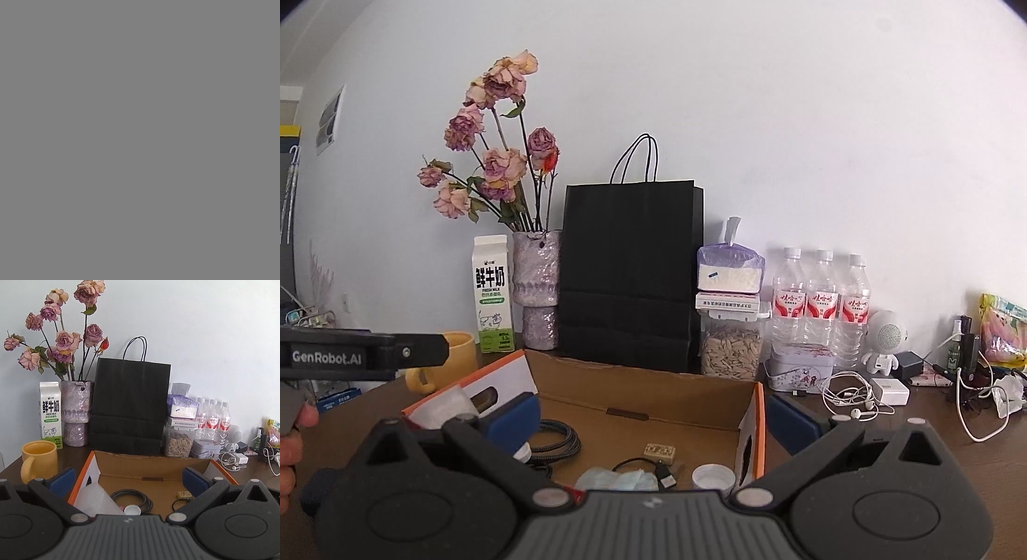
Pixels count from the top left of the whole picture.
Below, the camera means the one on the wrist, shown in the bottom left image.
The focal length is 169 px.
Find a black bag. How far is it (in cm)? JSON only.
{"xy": [130, 405], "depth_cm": 56.4}
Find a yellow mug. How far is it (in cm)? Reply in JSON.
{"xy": [40, 460], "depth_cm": 34.4}
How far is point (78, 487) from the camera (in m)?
0.265
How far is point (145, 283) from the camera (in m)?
0.529
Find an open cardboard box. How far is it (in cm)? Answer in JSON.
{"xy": [148, 469], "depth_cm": 42.8}
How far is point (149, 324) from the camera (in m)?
0.584
